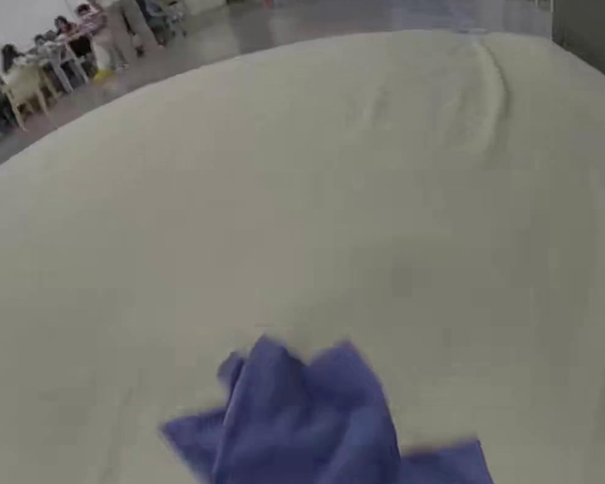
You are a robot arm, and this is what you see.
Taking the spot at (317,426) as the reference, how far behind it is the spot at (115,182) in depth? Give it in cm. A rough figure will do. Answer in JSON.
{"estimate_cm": 30}

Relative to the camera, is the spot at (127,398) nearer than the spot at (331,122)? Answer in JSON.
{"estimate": true}

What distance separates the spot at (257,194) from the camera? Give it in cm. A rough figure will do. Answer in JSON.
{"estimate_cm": 40}

